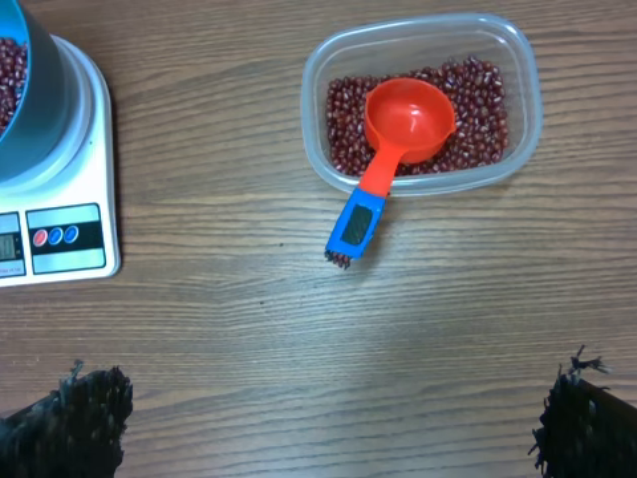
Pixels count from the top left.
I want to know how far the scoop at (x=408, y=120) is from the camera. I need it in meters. 0.329 m.
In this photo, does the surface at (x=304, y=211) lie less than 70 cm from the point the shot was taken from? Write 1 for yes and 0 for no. 1
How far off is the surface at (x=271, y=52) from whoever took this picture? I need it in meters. 0.384 m.
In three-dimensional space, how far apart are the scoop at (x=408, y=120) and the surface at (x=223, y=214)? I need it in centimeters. 17.3 cm.
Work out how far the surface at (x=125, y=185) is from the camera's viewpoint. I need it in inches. 15.5 in.
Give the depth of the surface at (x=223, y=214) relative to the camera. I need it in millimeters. 377 mm.
